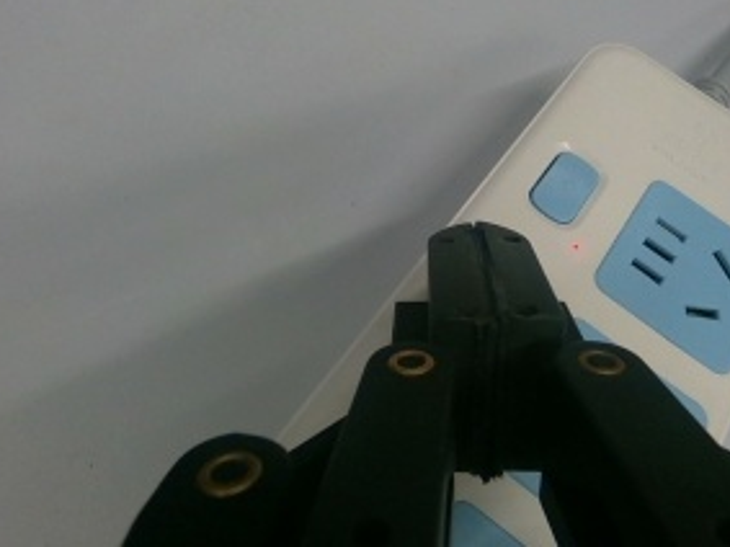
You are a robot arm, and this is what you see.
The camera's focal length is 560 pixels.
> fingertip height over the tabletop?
The drop is 31 mm.
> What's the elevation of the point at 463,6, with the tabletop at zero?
Its height is 0 mm.
